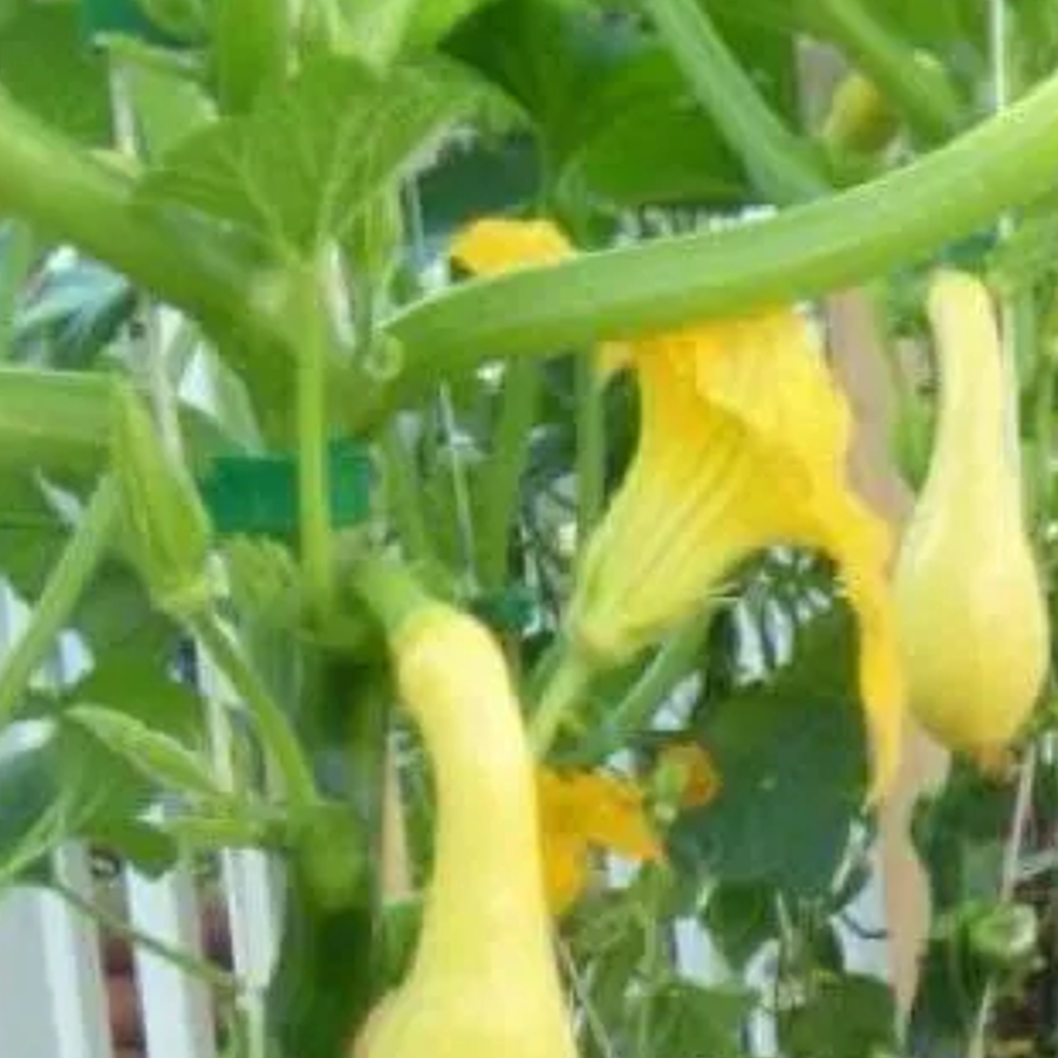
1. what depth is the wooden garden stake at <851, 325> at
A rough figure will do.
About 7 ft
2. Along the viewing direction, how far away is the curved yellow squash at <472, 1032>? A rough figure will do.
About 4 ft
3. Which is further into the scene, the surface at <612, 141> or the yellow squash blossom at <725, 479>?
The surface at <612, 141>
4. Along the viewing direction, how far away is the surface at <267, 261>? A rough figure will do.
About 4 ft
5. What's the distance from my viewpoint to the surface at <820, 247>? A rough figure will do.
About 4 ft
